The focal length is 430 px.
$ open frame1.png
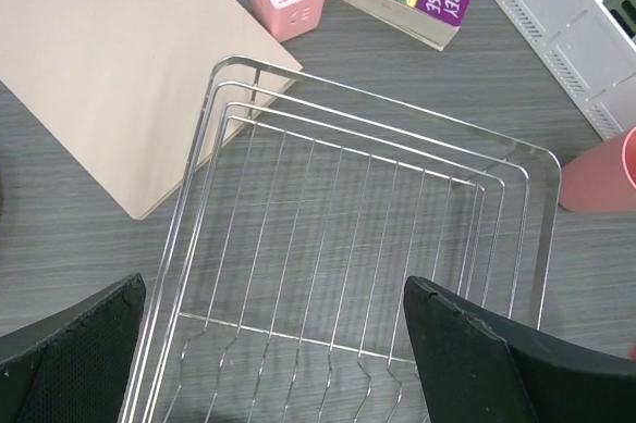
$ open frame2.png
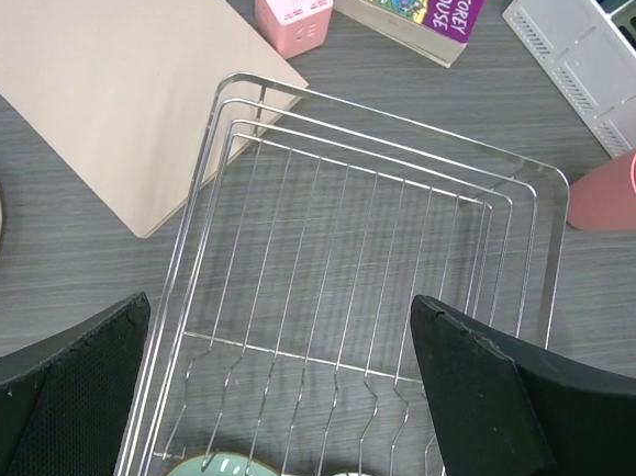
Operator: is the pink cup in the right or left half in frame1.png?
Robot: Right
